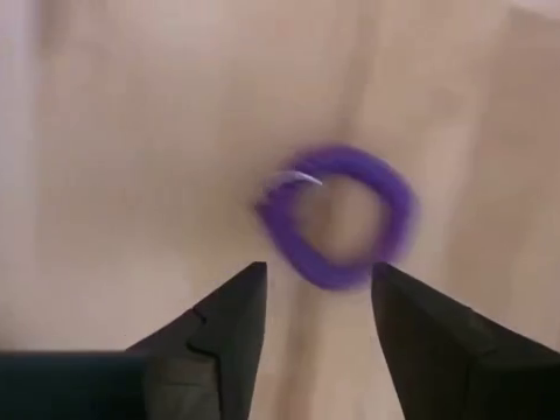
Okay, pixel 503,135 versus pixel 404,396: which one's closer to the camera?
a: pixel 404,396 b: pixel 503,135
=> a
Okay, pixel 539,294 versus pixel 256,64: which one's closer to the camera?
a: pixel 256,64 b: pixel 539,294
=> a
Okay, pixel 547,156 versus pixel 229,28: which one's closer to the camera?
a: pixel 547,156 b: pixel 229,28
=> b
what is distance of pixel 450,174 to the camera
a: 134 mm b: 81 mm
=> a
